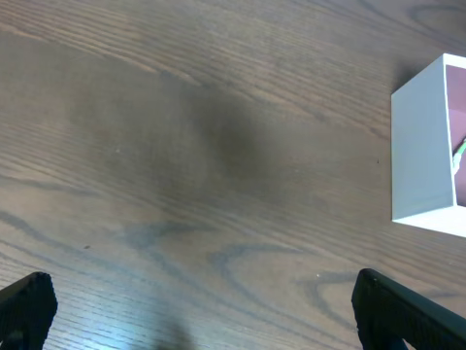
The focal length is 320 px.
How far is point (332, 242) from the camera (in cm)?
38.1
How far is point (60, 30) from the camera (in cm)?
42.4
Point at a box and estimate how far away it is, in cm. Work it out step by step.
Pixel: (464, 78)
Edge pixels: (448, 54), (448, 232)
Size in the image = 232 − 54 = 178 px
Real size ≈ 21.3 cm
Depth = focal length × real size ÷ size in the image = 320 × 21.3 ÷ 178 = 38.3 cm
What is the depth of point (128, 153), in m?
0.384
